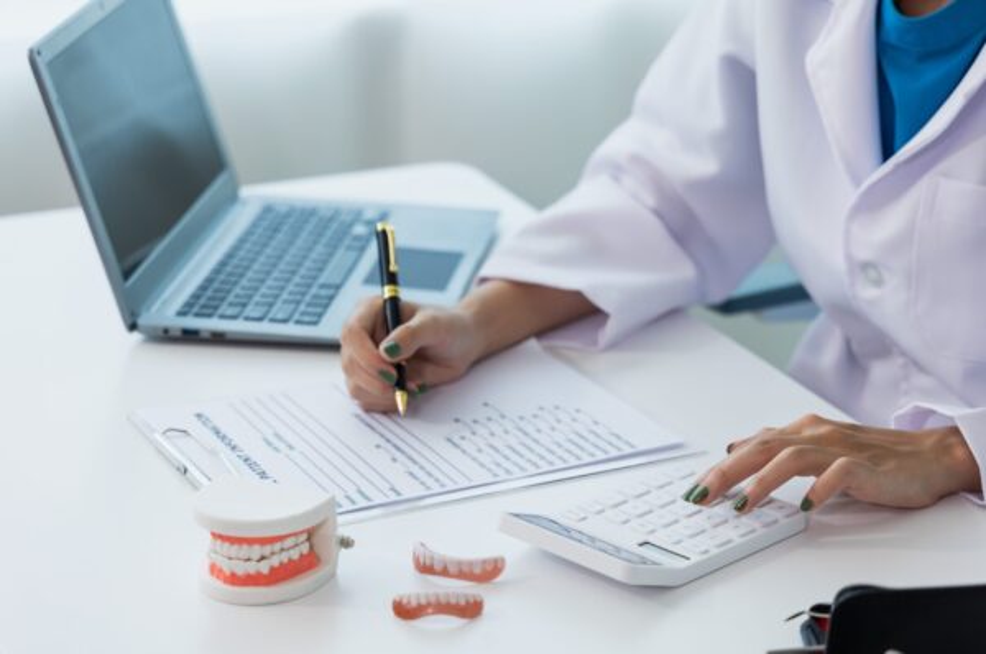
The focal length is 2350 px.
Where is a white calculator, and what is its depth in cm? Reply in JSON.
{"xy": [654, 531], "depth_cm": 141.2}
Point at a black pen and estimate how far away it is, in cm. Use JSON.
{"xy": [391, 299], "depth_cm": 163.6}
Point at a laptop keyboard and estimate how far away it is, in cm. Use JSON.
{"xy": [285, 267], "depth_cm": 182.3}
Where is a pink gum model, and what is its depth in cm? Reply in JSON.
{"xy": [457, 566], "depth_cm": 137.9}
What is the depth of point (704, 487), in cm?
143.7
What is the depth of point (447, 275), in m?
1.830
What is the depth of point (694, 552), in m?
1.392
